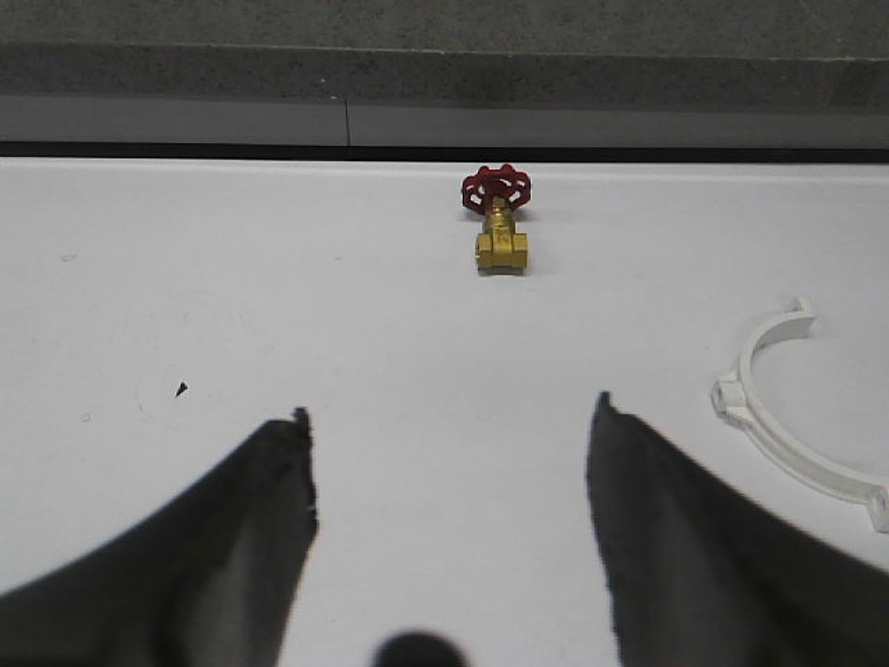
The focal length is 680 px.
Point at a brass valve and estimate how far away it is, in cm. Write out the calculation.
Pixel: (495, 193)
Edge pixels: (496, 170), (496, 268)
Apparent size = 268 - 170 = 98 px
True size ~ 7.2 cm
Distance = focal length * true size / apparent size = 680 * 7.2 / 98 = 50.0 cm
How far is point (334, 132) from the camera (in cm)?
55.2
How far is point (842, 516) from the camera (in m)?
0.357
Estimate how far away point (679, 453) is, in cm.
9.7
